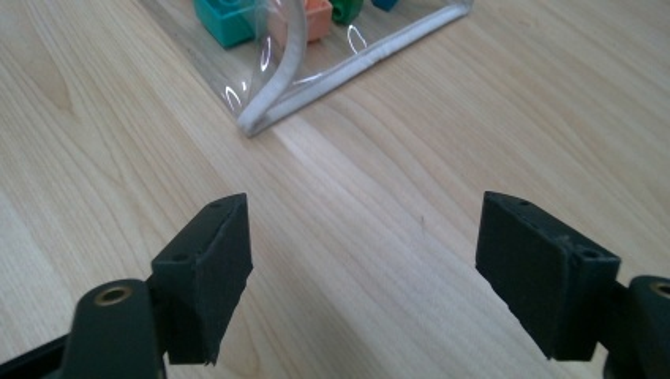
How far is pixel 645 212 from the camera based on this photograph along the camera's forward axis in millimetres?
202

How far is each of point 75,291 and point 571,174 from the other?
260 millimetres

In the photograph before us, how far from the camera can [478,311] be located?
15.9cm

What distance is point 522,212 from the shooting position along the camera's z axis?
81 millimetres

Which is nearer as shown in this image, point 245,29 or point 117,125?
point 117,125

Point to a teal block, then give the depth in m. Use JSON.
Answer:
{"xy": [229, 18], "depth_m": 0.189}

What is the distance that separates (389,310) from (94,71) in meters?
0.196

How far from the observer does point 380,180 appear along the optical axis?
0.597 ft

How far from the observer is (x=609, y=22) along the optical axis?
29.1 cm

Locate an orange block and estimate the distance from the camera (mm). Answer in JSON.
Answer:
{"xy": [316, 18], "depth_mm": 211}

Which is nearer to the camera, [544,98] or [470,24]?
[544,98]

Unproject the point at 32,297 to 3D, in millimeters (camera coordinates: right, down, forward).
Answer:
(-117, 42, 132)

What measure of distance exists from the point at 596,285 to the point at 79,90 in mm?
224

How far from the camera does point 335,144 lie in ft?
0.616

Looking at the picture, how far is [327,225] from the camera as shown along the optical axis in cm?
16.6

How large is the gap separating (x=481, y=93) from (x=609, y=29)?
6.47 inches

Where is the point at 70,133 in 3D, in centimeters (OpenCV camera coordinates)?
(-12.8, -2.7, 16.5)

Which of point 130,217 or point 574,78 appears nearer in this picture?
point 130,217

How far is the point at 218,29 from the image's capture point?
193 mm
